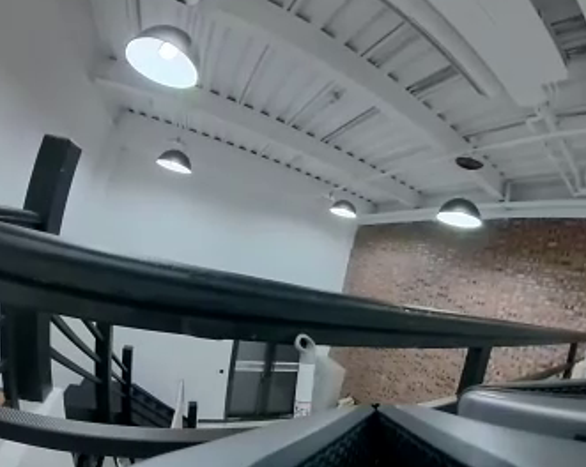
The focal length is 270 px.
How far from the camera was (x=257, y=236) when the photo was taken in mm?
5879

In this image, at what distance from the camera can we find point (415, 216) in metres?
4.990

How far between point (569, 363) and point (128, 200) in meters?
6.486

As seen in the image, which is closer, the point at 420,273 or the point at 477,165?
the point at 477,165

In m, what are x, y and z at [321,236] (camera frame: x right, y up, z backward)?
(0.668, -0.054, -6.464)

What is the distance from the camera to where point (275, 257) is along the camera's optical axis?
19.715ft

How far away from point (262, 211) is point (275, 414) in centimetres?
491.3

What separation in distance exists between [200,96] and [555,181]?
513.4 cm

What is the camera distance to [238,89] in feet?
11.813

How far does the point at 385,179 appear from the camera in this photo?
488.3cm

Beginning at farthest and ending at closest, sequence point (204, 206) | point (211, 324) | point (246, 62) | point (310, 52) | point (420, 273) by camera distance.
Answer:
point (204, 206) → point (420, 273) → point (246, 62) → point (310, 52) → point (211, 324)

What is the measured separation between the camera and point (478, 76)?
161.1 centimetres

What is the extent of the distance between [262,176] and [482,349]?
576.0cm

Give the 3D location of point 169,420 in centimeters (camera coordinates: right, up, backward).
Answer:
(-237.7, -311.4, -403.1)

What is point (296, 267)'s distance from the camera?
6.207 metres

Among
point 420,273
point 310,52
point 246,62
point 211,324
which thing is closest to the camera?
point 211,324

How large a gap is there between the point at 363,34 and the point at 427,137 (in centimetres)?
125.8

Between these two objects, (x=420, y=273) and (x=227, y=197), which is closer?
(x=420, y=273)

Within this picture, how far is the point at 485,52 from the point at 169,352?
19.825ft

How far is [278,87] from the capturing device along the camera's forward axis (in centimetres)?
335.0

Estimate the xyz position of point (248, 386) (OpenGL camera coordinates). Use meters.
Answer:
(-1.167, -3.434, -5.636)

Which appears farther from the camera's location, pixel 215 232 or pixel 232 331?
pixel 215 232

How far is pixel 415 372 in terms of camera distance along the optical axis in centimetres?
375.2
